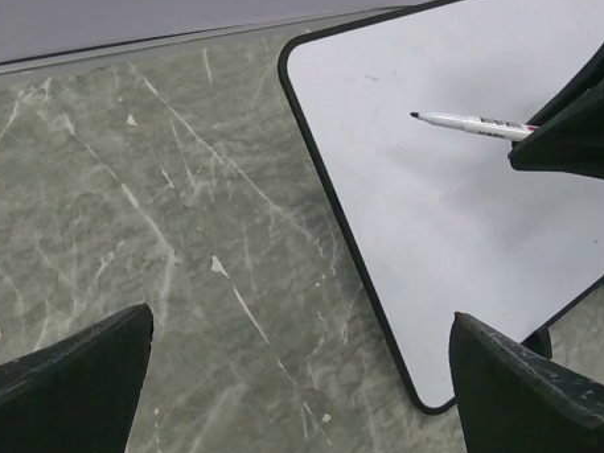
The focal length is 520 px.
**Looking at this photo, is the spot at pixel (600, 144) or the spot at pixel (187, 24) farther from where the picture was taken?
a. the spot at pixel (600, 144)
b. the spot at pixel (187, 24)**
b.

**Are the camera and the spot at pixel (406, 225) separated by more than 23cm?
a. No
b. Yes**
b.

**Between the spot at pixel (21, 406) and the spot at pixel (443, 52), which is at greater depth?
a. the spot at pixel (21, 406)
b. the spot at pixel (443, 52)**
b.

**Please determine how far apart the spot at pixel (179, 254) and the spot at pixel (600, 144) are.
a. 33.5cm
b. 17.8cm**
a.

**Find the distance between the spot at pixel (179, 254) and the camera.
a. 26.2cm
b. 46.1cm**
b.

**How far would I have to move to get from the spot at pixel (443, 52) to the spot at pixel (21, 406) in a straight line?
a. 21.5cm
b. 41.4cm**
b.

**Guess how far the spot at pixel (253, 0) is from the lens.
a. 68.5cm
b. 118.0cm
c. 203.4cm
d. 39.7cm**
a.

